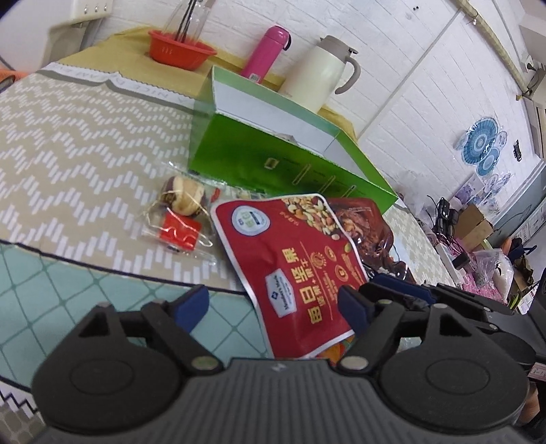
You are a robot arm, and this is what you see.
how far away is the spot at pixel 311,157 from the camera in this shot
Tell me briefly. Looking through the camera, the spot at pixel 311,157 is about 24.9 cm away.
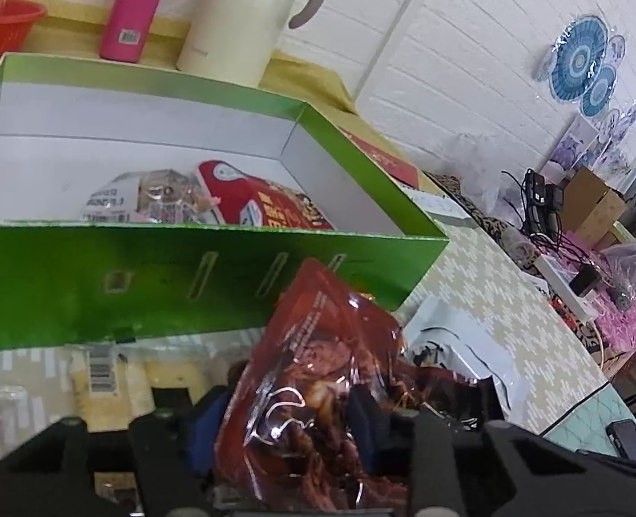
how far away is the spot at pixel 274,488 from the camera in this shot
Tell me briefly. Looking through the camera, the spot at pixel 274,488 is about 12.0 cm away.
